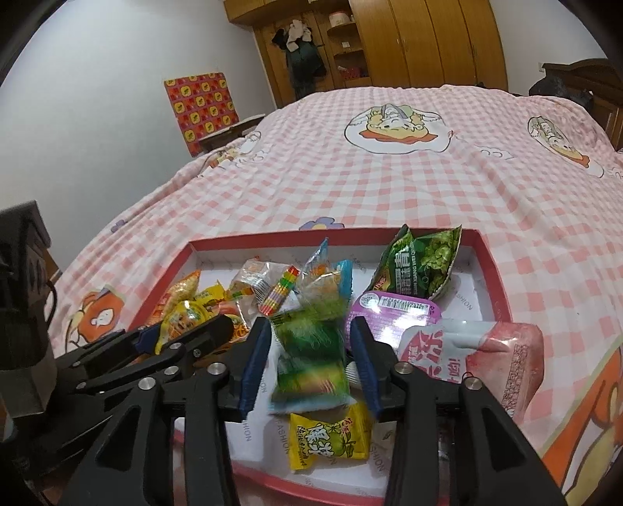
In this photo, of point (396, 268) and point (337, 72), the one closer to the camera is point (396, 268).
Along the camera's viewing axis, point (272, 454) is 102 mm out.
From the lens, point (450, 110) is about 502 mm away.
Taking point (266, 245) as the reference, point (453, 111) is farther away by 285 mm.
From point (396, 268) to point (337, 72) it is 3289 mm.
